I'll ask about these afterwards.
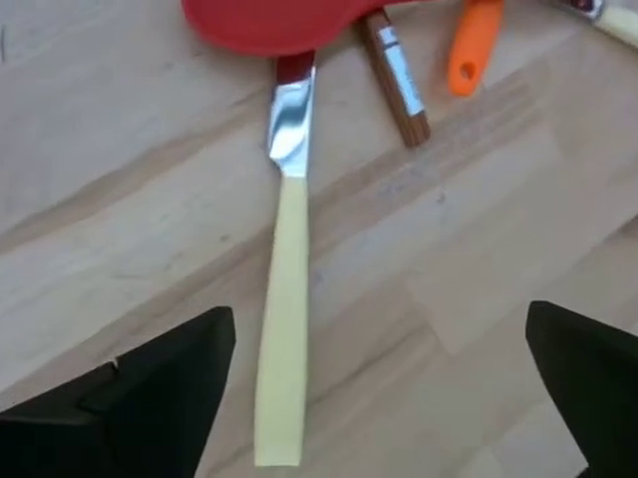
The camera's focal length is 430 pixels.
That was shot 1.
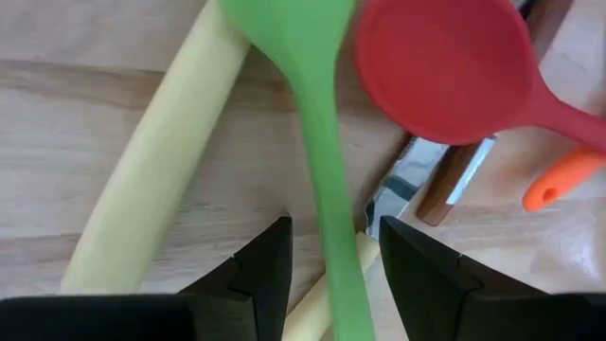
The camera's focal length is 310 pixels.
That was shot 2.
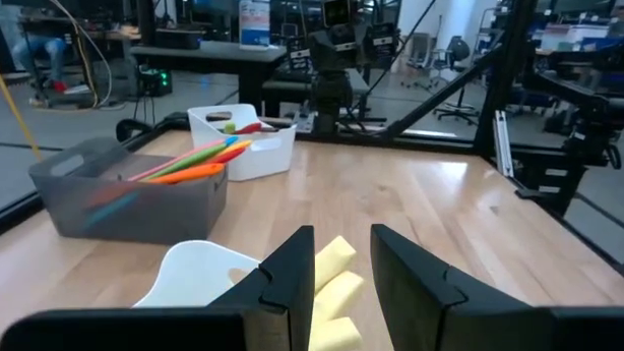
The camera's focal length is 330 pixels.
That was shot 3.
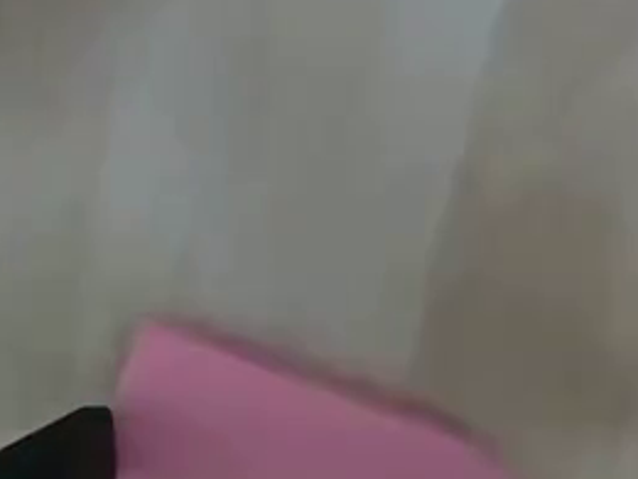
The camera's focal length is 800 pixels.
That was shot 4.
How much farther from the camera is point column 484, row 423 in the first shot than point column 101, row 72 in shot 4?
0.099 m
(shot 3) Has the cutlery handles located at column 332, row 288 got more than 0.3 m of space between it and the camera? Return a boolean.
false
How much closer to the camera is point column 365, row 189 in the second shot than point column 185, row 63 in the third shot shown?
0.970 m
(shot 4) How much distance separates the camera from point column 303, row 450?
0.100 m
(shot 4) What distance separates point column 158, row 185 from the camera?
0.094 m
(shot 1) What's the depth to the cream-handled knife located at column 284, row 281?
0.161 m
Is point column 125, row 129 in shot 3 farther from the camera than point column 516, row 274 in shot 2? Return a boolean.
true
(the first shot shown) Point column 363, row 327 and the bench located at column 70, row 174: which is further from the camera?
point column 363, row 327
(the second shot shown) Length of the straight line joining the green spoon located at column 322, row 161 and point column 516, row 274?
0.149 m
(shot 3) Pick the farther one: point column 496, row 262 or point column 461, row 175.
point column 461, row 175
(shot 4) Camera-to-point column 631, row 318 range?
0.097 m
